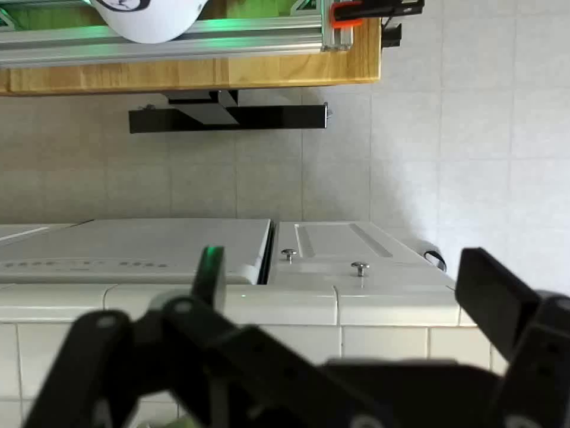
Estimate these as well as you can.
what is distance of point (226,165) to the camera
Reply in plain English.
=> It's 152 cm away.
what is distance of point (350,205) to the camera
Reply in plain English.
=> It's 153 cm away.
what is distance of point (216,226) to the camera
Reply in plain English.
=> It's 121 cm away.
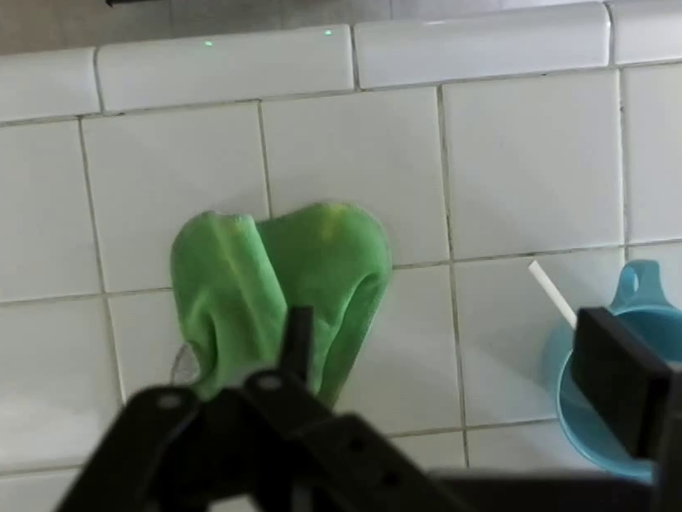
what is distance of the green cloth seen at (235,292) to the camera
Reply in plain English.
=> It's 37 cm away.
what is distance of point (116,88) to the camera
Reply in plain English.
=> It's 37 cm away.
what is distance of point (426,18) to the camera
Reply in plain English.
=> It's 37 cm away.
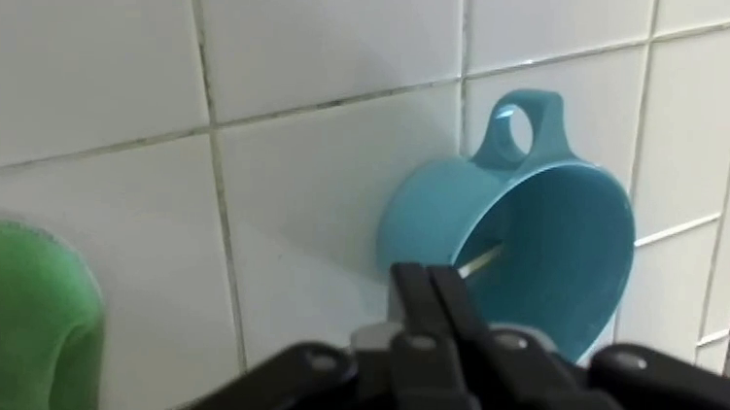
what is distance of point (517,164) to the camera
Reply in plain English.
=> It's 27 cm away.
what is distance of the stick seen at (480,259) to the camera
Reply in plain English.
=> It's 33 cm away.
what is distance of point (84,146) to the camera
Reply in plain English.
=> It's 23 cm away.
